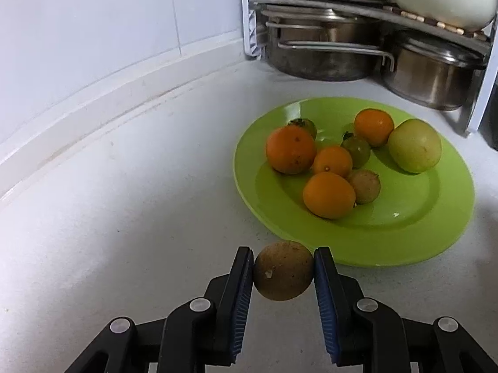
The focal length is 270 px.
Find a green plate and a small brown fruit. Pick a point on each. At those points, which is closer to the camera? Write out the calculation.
Green plate: pixel (440, 235), depth ≈ 17.0 cm
Small brown fruit: pixel (283, 271), depth ≈ 10.9 cm
Compare the depths: 10.9 < 17.0
Closer to the camera: small brown fruit
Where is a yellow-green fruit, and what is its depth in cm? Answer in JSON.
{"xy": [414, 146], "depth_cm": 21.0}
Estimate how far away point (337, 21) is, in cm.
31.3
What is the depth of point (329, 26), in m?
0.326
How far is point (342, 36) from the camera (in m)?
0.338
